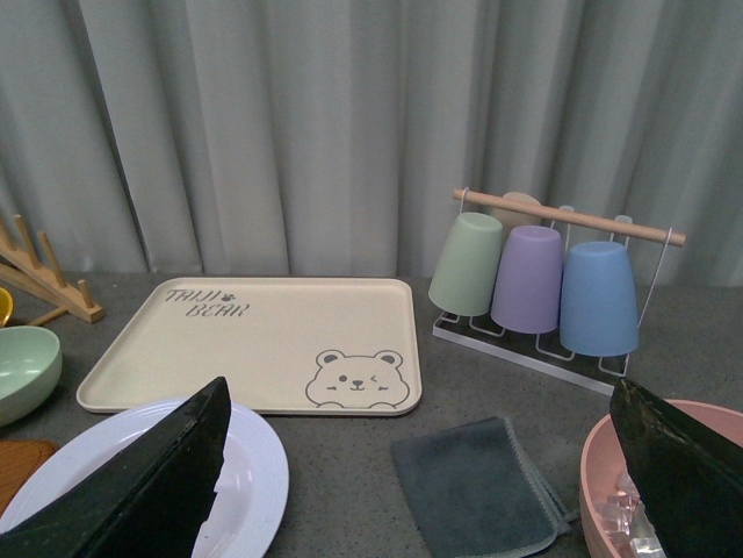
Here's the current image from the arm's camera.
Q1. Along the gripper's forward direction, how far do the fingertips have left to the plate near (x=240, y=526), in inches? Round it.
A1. Estimated 6 inches.

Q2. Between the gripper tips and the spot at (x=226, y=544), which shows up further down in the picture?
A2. In the picture, the spot at (x=226, y=544) appears further down.

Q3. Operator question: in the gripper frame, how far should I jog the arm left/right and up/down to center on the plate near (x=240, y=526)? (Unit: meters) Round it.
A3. Move 0.11 meters to the left and 0.28 meters down.

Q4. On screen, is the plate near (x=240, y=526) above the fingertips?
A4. No.

